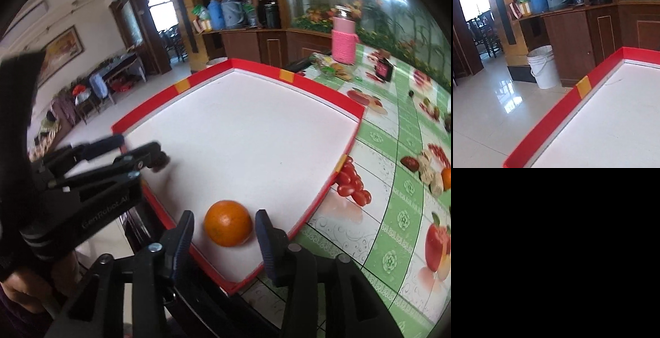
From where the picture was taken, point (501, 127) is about 1.68 metres away.
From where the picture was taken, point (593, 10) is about 1.40 metres away.
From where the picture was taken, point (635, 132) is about 0.18 metres away.
